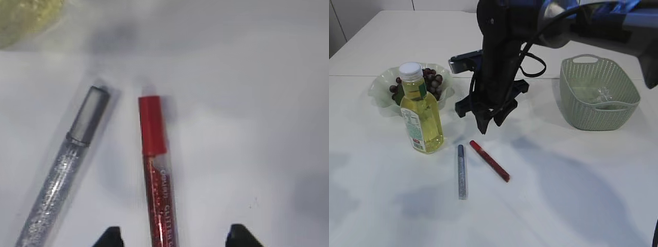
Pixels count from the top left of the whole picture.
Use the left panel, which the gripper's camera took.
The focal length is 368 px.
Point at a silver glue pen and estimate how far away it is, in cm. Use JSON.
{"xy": [58, 184], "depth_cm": 20.6}
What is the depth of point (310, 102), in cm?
20.2
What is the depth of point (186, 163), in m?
0.21
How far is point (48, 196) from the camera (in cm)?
20.6
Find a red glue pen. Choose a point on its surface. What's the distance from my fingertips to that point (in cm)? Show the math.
Where the fingertips would meet: pixel (172, 235), depth ≈ 12.1 cm
Red glue pen: pixel (160, 210), depth ≈ 20.5 cm
Forward = object depth - fingertip depth = 20.5 - 12.1 = 8.4 cm
Right of the fingertips ≈ -0.7 cm
Down from the fingertips ≈ 0.4 cm
Distance = √(forward² + right² + down²) = √(8.4² + (-0.7)² + 0.4²) = 8.4 cm
